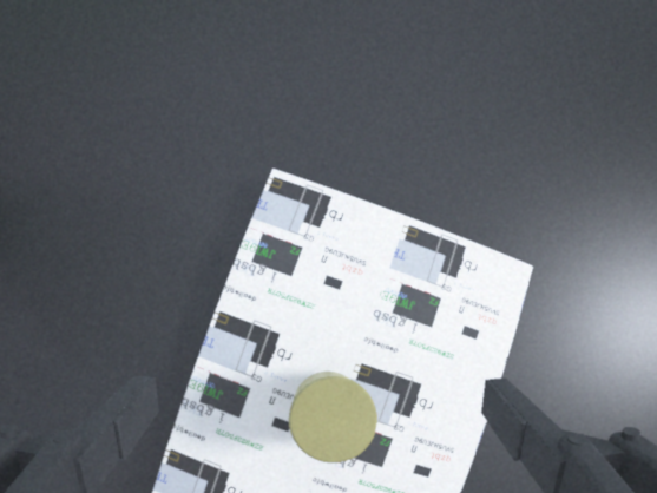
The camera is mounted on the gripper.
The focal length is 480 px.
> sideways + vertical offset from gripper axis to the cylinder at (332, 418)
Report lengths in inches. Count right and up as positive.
[+0.2, -1.4]
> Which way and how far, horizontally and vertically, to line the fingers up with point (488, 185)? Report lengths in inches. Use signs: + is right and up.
[+4.4, +2.5]
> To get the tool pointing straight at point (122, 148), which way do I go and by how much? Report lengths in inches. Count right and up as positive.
[-5.3, +3.6]
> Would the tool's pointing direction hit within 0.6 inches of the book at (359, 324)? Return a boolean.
False
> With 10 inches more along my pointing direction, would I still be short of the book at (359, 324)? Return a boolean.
False
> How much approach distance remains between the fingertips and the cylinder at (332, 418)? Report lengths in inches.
2.2
